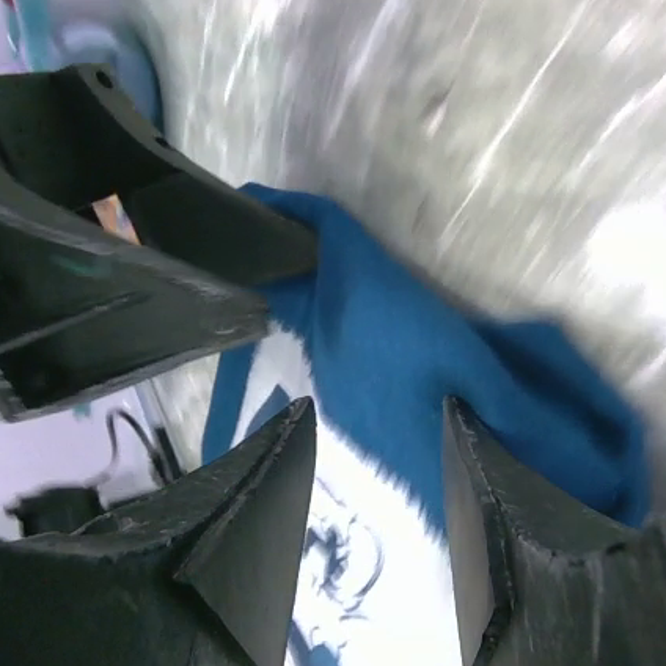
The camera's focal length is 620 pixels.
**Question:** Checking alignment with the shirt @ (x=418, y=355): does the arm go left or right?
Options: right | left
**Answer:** right

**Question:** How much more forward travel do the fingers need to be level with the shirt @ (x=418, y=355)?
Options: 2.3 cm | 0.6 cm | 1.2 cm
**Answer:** 2.3 cm

